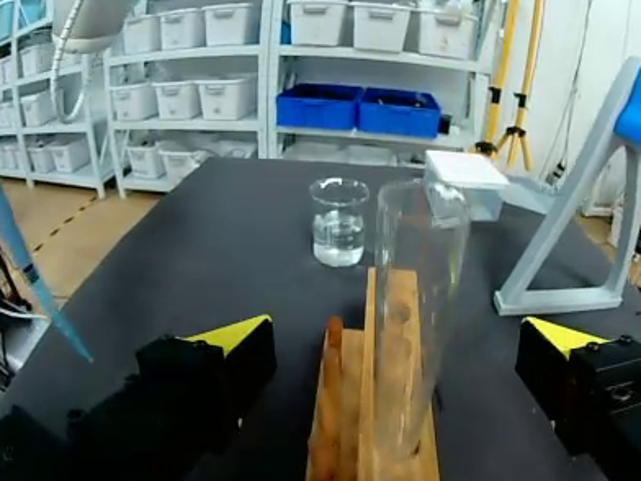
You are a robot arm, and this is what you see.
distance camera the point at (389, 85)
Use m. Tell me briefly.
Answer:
The z-distance from the camera to the point at (389, 85) is 2.055 m.
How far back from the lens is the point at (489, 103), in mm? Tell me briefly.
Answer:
The distance between the lens and the point at (489, 103) is 1458 mm.
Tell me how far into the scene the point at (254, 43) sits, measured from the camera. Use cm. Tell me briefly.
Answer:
The distance from the camera to the point at (254, 43) is 173.7 cm.
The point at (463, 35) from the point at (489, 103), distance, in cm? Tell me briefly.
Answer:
Taking depth into account, the point at (463, 35) and the point at (489, 103) are 37.5 cm apart.
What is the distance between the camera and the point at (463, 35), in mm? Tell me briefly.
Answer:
The point at (463, 35) lies at roughly 1328 mm from the camera.
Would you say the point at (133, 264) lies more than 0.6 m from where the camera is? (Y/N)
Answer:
N.
